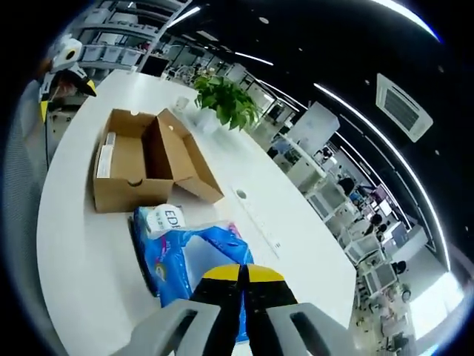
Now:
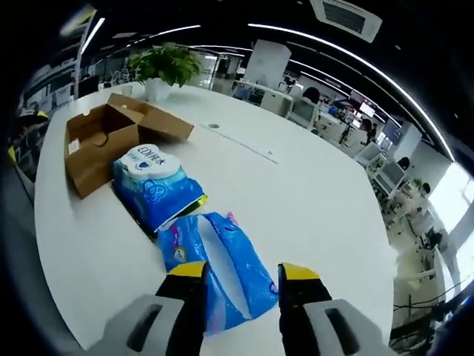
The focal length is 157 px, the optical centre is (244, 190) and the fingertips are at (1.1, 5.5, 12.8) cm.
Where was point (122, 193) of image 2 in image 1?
[137, 241]
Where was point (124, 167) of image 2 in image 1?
[147, 226]
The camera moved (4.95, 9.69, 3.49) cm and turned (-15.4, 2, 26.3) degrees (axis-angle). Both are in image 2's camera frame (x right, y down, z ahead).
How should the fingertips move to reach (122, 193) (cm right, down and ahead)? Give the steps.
Match in image 1: (137, 241)
Lens distortion: too large to triangulate
Depth by eye ≈ 19.3 cm
Right of the camera ≈ -19.2 cm
Down from the camera ≈ 0.4 cm
Offset = (right, down, depth) - fingertips = (-19.2, 0.4, 19.3) - (1.1, 5.5, 12.8) = (-20.3, -5.1, 6.5) cm
Between the fingers? no
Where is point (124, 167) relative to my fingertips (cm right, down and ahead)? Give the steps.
Match in image 1: (147, 226)
Lens distortion: too large to triangulate
Depth by eye ≈ 17.4 cm
Right of the camera ≈ -17.0 cm
Down from the camera ≈ -3.4 cm
Offset = (right, down, depth) - fingertips = (-17.0, -3.4, 17.4) - (1.1, 5.5, 12.8) = (-18.1, -8.9, 4.6) cm
Between the fingers? no
